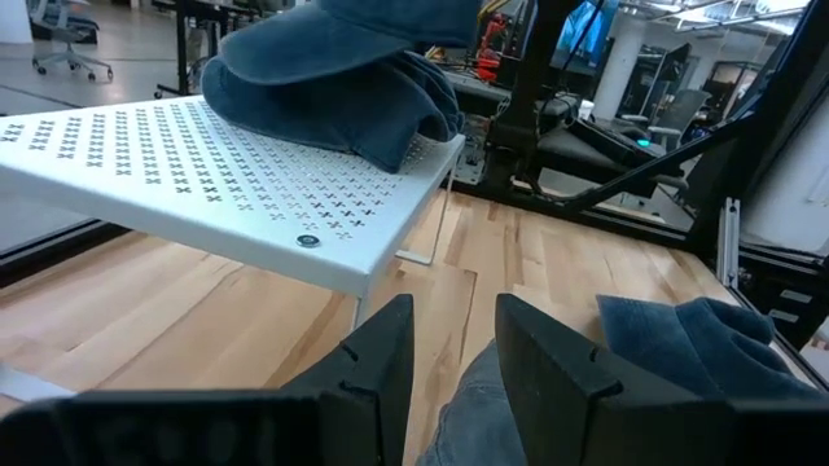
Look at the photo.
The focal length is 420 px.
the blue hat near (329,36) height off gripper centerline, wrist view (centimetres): up by 9
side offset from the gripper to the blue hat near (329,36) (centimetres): left by 7
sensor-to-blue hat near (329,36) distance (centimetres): 29
